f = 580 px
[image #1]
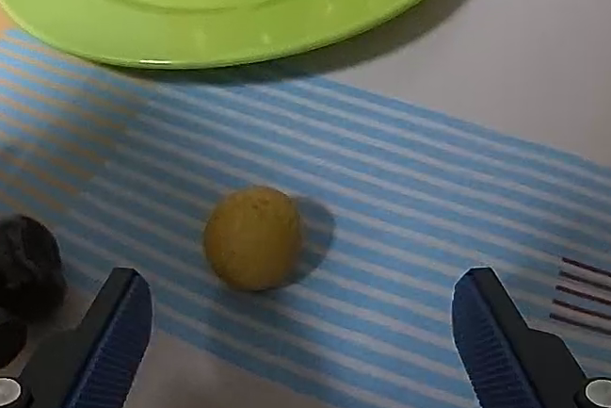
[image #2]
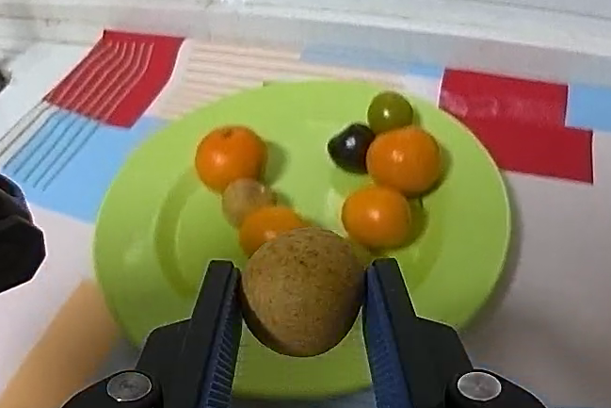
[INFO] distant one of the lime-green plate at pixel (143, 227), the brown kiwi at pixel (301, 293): the lime-green plate
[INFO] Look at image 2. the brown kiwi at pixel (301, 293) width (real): 1.0 inches
